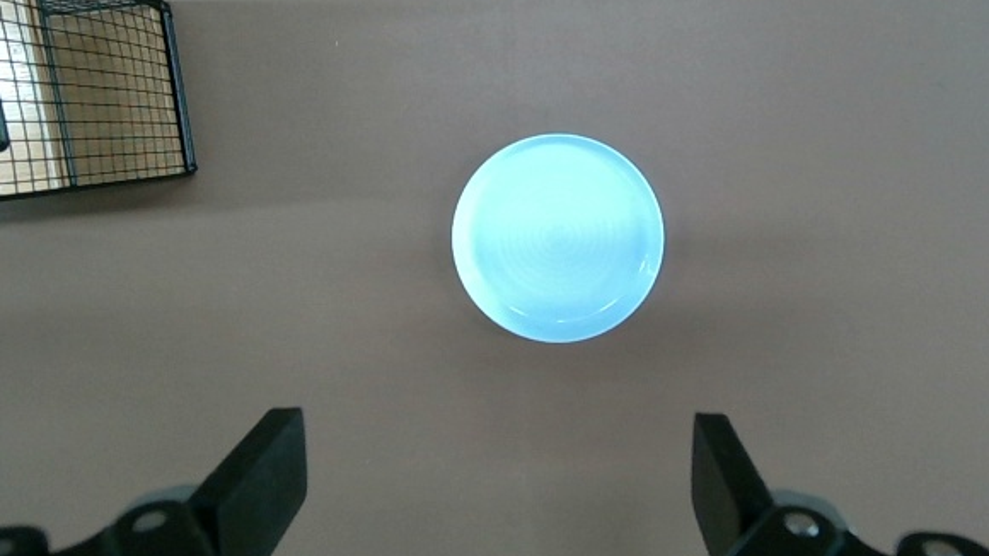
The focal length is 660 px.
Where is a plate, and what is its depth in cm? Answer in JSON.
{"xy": [558, 220], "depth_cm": 59.1}
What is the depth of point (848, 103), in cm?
57.1
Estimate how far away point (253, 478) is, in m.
0.122
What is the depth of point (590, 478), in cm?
61.8
